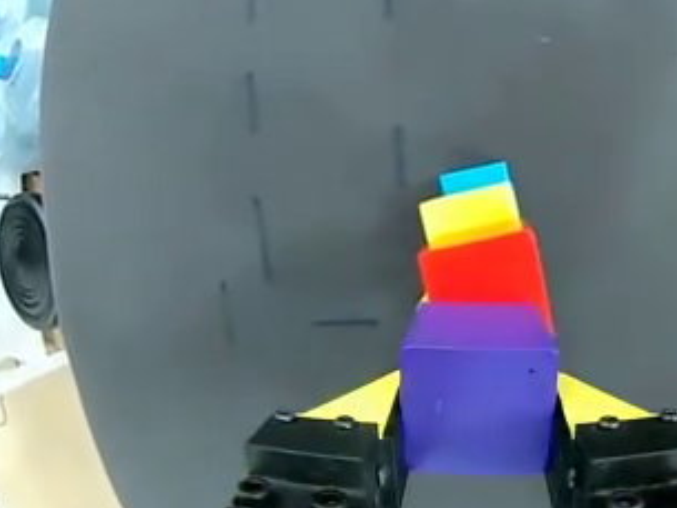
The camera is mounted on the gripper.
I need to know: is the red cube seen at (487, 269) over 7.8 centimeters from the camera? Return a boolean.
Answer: True
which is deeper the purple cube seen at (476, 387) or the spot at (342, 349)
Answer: The spot at (342, 349) is further.
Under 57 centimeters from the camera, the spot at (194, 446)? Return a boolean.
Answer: True
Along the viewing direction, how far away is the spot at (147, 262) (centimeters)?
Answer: About 29.8 centimeters.
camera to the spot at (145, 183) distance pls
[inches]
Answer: 11.4 inches, roughly.
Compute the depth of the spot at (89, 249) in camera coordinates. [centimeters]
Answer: About 31.7 centimeters from the camera.
